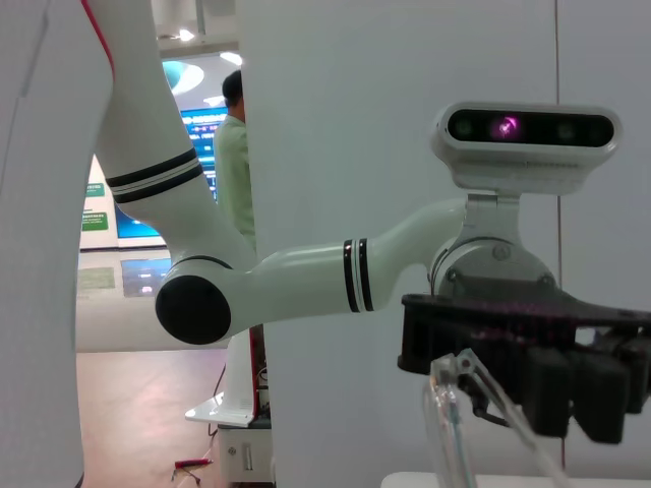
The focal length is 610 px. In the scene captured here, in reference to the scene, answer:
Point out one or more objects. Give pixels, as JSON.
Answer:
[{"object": "glasses", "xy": [448, 408]}]

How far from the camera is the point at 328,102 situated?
2.567 feet

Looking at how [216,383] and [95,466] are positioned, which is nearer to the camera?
[95,466]

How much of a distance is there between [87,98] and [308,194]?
1.594 ft

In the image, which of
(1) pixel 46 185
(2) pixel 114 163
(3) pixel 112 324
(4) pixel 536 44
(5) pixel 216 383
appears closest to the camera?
(1) pixel 46 185

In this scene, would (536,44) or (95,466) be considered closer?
(536,44)

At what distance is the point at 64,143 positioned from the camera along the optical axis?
0.30 metres

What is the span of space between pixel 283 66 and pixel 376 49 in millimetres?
121

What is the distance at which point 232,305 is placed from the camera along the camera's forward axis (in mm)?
476

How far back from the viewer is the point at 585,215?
2.445 ft

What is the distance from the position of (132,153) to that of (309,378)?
18.76 inches

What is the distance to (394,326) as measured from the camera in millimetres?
795

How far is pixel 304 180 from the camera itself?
803 mm

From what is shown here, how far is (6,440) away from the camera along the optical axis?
0.832 ft

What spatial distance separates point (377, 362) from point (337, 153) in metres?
0.28

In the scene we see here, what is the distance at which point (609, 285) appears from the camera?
0.75m

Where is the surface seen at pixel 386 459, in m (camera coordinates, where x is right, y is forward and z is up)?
(0.071, 0.823, -0.283)

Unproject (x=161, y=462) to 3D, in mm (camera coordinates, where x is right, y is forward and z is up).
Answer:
(-618, 2241, -781)
